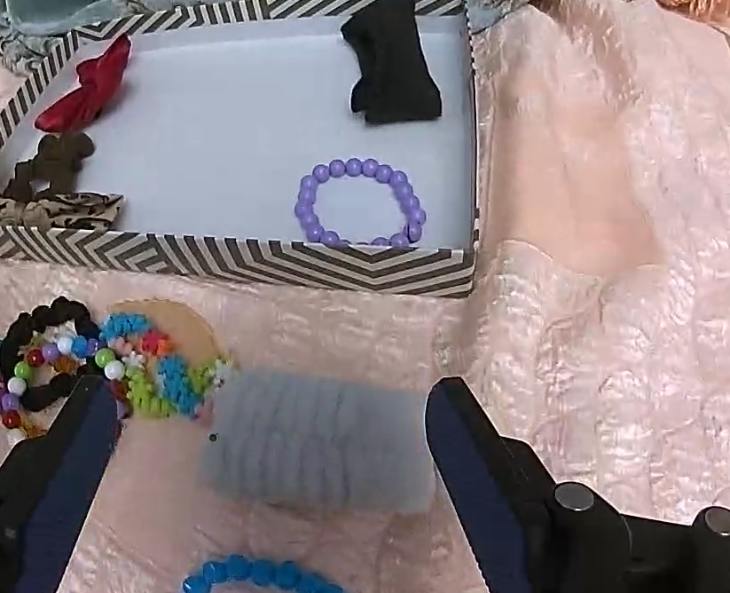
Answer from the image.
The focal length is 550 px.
Prompt: Between the spot at [558, 285] and the spot at [27, 422], what's the distance? I need it in centimetres.
Response: 25.5

Prompt: Between the spot at [333, 205] and the spot at [23, 162], what's the distance? I need it in centimetres.
Response: 24.0

Prompt: Between the spot at [692, 76] and the spot at [201, 182], what's the distance? I need it in centimetres.
Response: 33.0

Prompt: I'd like the distance from the camera to the spot at [27, 422]. I need it in centimetres.
Response: 21.9

Prompt: depth from camera for the spot at [201, 182]
I need it in centimetres.
Response: 30.4

Prompt: Is the spot at [23, 162] nearer to the camera than the spot at [558, 285], or the other way round?
Response: spot at [558, 285]

Prompt: From where this photo was taken, how far away is the spot at [333, 205]? I need it in centimetres.
Response: 28.3

Prompt: Camera-wise, the spot at [712, 278] or the spot at [692, 76], which is closer?
Response: spot at [712, 278]

